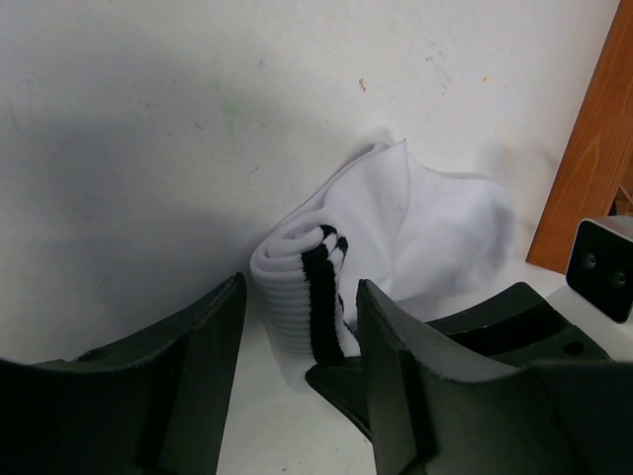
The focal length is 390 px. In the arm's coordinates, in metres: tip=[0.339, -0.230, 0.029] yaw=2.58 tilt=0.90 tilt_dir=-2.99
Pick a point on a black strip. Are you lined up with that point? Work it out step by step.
Black strip: at (319, 272)
Going straight down, the gripper lands at: (299, 286)
Offset right in the image ~ 0.002 m
Offset up in the image ~ 0.008 m
Image right, in the arm's axes = (cos(yaw), sin(yaw)) = (cos(2.58), sin(2.58)) = (-0.846, 0.533)
Image up, in the arm's axes = (-sin(yaw), cos(yaw)) = (-0.533, -0.846)
Move = offset right * image right + offset up * image up = 0.002 * (-0.846, 0.533) + 0.008 * (-0.533, -0.846) = (-0.006, -0.006) m
New position = tip + move = (0.339, -0.230) + (-0.006, -0.006) = (0.333, -0.236) m
Length of the move = sqrt((-0.006)**2 + (-0.006)**2) = 0.008 m
Lined up (within 0.02 m)? 0.008 < 0.02, so yes
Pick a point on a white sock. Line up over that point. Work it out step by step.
White sock: at (409, 228)
Going straight down, the gripper lands at: (299, 286)
Offset right in the image ~ 0.087 m
Offset up in the image ~ 0.003 m
Image right, in the arm's axes = (cos(yaw), sin(yaw)) = (cos(2.58), sin(2.58)) = (-0.846, 0.533)
Image up, in the arm's axes = (-sin(yaw), cos(yaw)) = (-0.533, -0.846)
Move = offset right * image right + offset up * image up = 0.087 * (-0.846, 0.533) + 0.003 * (-0.533, -0.846) = (-0.075, 0.044) m
New position = tip + move = (0.339, -0.230) + (-0.075, 0.044) = (0.264, -0.186) m
Length of the move = sqrt((-0.075)**2 + 0.044**2) = 0.087 m
Lined up already (within 0.02 m)? 0.087 >= 0.02, so no
